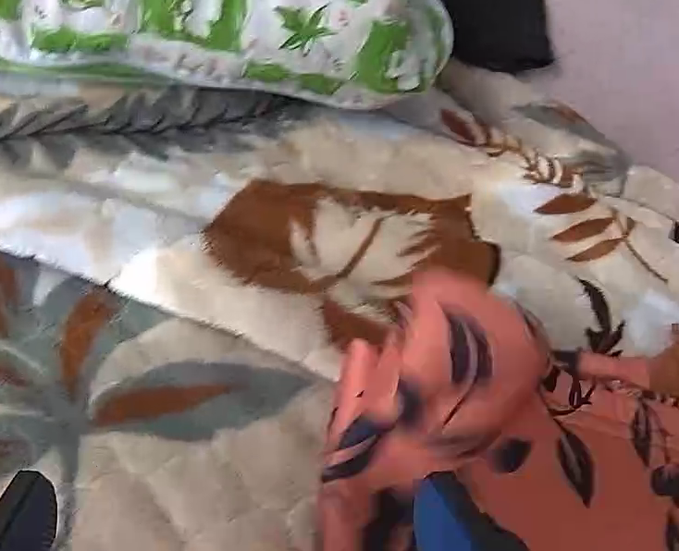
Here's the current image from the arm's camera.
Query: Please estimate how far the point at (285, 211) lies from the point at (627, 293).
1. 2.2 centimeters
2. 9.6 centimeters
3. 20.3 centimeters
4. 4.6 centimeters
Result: 3
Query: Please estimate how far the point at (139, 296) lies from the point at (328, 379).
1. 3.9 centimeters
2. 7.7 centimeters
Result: 2
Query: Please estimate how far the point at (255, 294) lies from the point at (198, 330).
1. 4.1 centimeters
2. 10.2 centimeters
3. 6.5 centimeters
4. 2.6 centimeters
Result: 4
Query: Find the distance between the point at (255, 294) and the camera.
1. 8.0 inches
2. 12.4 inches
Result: 1
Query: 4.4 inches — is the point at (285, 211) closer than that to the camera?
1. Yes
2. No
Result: 2
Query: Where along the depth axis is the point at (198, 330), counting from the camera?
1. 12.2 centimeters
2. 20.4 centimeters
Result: 2
